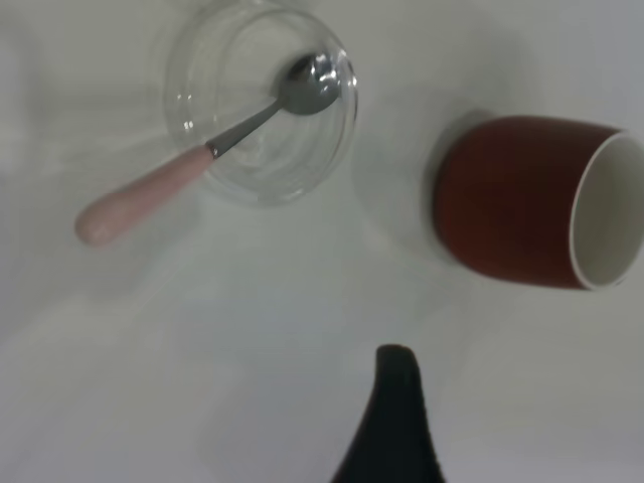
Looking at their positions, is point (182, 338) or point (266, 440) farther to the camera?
point (266, 440)

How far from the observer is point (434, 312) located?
37.8 centimetres

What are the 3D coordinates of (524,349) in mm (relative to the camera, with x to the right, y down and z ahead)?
(140, 73, 444)

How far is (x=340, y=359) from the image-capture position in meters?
0.34

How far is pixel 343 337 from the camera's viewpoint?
338mm

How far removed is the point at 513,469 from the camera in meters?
0.46

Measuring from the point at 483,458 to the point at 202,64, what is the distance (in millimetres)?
328

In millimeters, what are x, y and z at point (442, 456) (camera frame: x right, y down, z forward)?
(75, 137, 409)

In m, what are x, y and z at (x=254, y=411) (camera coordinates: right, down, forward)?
(-0.037, 0.082, 0.310)

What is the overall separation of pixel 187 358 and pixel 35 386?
0.208 feet

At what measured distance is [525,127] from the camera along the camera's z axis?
33.4 cm

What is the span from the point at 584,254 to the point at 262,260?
0.17 meters

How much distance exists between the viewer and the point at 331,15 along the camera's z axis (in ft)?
0.97

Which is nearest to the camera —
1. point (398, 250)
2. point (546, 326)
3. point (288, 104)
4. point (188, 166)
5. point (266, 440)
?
point (188, 166)

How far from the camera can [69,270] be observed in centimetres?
24.5

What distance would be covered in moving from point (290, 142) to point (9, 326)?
143mm

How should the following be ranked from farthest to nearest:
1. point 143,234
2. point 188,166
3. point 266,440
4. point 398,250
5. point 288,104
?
point 398,250
point 266,440
point 288,104
point 143,234
point 188,166

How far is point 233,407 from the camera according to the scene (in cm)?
30.3

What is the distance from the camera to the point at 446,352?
393 mm

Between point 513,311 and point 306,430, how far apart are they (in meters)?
0.18

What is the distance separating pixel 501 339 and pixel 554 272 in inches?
5.19

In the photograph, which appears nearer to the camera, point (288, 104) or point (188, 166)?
point (188, 166)

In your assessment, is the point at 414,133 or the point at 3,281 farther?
the point at 414,133
